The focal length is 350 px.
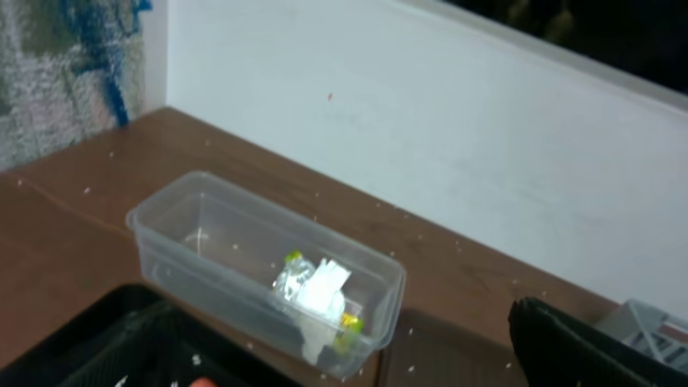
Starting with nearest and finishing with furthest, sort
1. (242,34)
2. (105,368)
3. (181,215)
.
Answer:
(105,368) < (181,215) < (242,34)

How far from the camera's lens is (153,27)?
0.674 metres

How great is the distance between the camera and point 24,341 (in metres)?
0.345

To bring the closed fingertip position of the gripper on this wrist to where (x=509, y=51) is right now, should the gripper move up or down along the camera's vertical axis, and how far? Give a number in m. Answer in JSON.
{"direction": "up", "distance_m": 0.263}

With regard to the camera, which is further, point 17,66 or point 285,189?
point 285,189

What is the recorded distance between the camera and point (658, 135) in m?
0.552

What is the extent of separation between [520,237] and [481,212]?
0.095m

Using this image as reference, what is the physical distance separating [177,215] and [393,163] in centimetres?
40.9

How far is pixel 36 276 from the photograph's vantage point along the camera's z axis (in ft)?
1.312

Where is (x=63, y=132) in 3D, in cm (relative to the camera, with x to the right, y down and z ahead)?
(-48.1, -10.4, 58.7)

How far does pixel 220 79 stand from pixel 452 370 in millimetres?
679

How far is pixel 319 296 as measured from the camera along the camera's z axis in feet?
1.423

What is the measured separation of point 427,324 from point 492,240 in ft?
0.958

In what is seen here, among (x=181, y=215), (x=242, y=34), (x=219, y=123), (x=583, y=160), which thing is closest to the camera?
(x=181, y=215)

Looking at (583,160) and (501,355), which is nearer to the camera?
(501,355)

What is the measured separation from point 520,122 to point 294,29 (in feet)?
1.434

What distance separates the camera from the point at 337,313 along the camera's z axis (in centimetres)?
44.2

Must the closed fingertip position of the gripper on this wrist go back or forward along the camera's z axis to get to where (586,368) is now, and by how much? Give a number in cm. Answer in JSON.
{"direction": "back", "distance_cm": 2.9}

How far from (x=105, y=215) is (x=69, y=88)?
0.777 ft

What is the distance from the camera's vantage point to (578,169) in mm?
608

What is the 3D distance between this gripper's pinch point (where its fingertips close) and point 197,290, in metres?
0.369

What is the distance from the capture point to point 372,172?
72.7 centimetres

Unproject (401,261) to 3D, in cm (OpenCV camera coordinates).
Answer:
(9.6, 11.9, 61.2)

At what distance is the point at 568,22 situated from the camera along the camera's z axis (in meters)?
0.526

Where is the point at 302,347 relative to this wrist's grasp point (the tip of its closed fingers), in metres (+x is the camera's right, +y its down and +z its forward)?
(-0.050, 0.143, 0.304)

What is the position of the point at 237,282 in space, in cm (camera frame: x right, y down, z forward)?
(-11.6, 9.4, 37.0)
